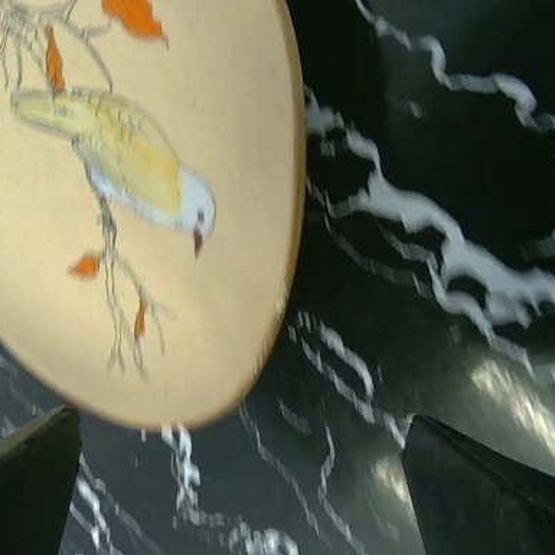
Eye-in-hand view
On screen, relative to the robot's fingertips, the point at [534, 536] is lower.
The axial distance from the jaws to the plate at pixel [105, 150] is 11 cm.
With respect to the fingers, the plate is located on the left.
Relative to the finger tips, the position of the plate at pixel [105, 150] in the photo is higher.
